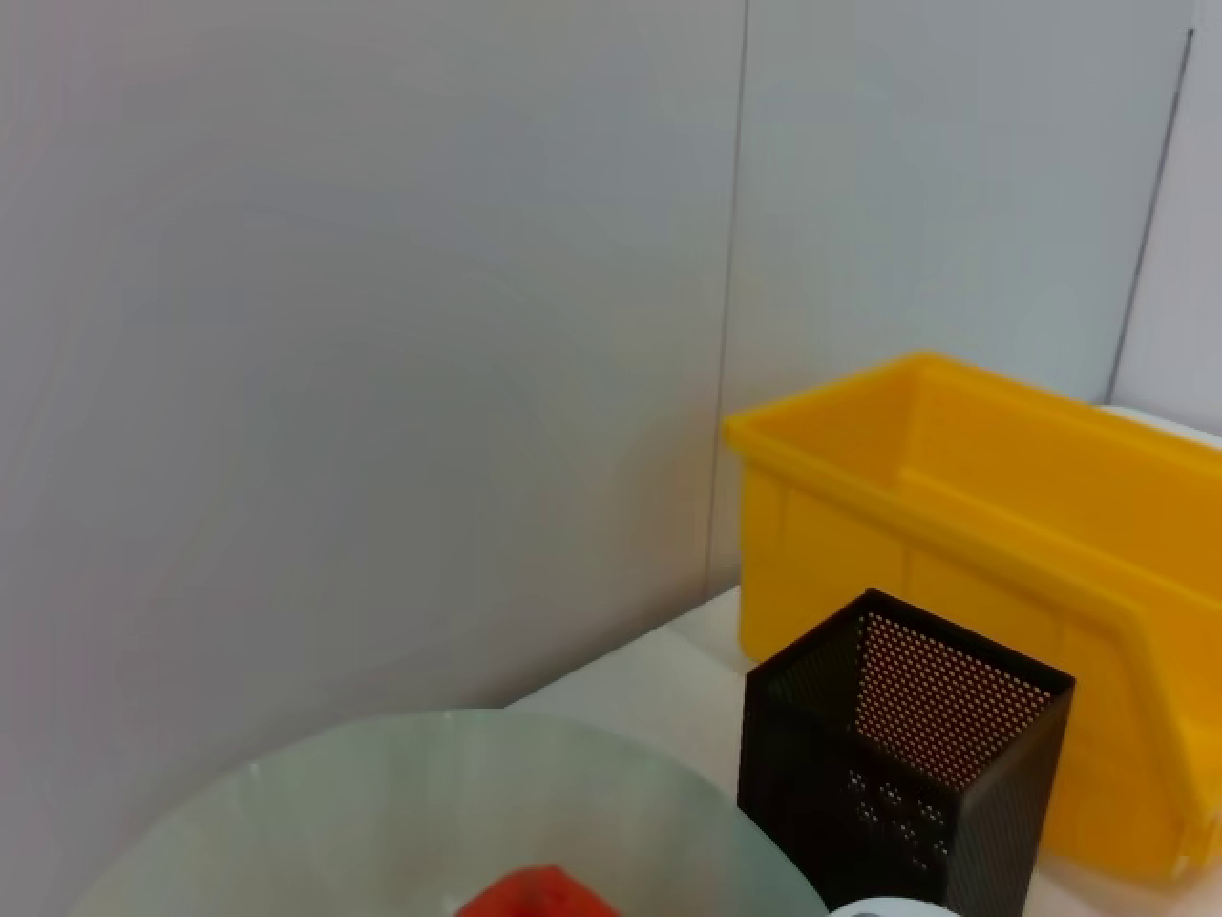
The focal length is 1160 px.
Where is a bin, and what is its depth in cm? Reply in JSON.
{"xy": [991, 574], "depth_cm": 40.9}
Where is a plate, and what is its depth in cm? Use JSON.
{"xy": [382, 822], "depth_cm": 39.8}
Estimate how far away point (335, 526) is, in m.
0.429
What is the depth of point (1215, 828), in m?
0.383
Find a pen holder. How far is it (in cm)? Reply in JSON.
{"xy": [898, 765], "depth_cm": 31.5}
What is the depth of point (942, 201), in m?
0.616
